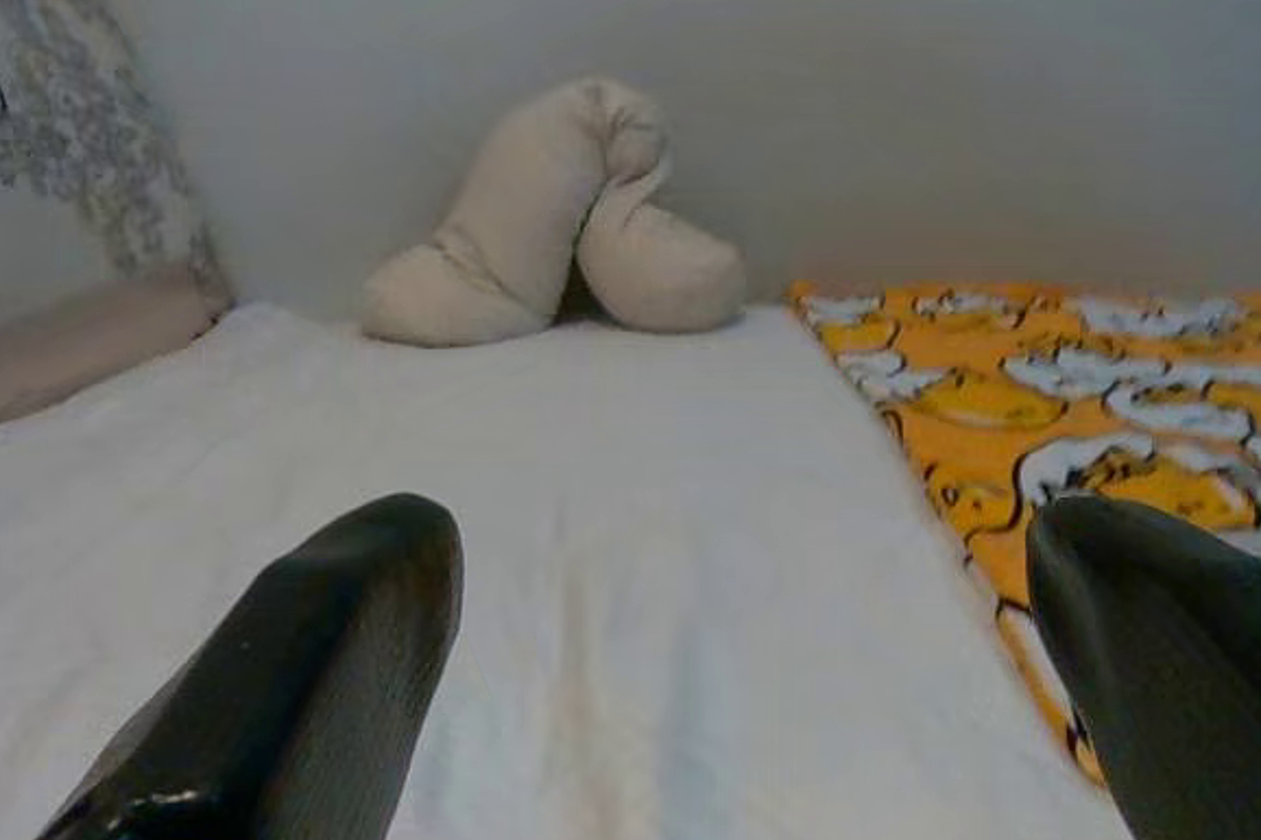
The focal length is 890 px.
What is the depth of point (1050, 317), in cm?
102.2
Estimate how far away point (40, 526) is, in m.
0.585
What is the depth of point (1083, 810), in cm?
33.2
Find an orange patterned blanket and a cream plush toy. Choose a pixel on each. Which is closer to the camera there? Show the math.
Orange patterned blanket: at (1113, 398), depth ≈ 76.2 cm
Cream plush toy: at (550, 217), depth ≈ 102.6 cm
Comparison: 76.2 < 102.6
Closer to the camera: orange patterned blanket
